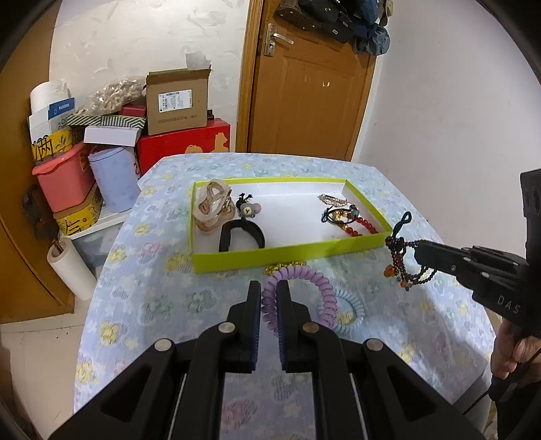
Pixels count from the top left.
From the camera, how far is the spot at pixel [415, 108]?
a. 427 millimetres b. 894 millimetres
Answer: b
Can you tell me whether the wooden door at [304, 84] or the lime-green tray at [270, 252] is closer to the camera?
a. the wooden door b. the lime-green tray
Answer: b
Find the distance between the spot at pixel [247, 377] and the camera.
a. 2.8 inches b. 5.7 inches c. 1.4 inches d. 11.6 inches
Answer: b
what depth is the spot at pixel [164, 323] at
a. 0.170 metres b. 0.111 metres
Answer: a
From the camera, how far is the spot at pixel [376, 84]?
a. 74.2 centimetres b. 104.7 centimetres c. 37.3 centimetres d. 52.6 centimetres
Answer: b
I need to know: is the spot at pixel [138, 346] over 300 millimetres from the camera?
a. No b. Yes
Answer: a
